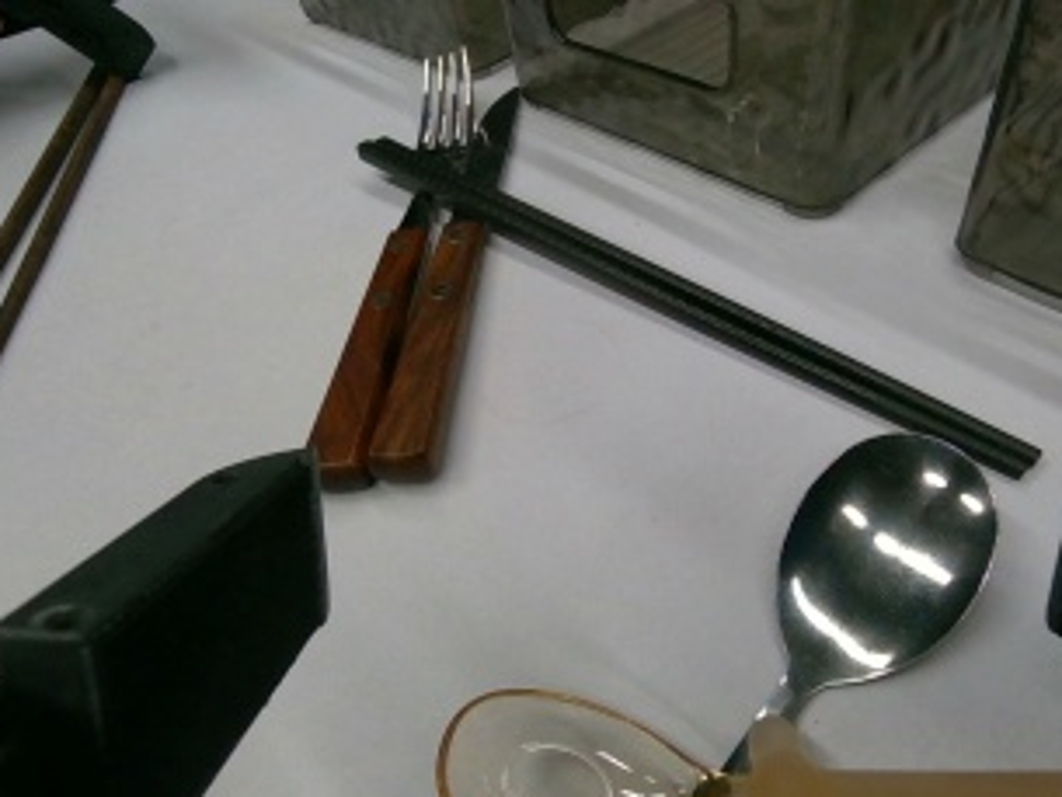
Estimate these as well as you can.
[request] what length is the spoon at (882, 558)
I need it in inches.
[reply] 2.1in
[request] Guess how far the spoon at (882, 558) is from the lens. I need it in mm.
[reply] 141mm
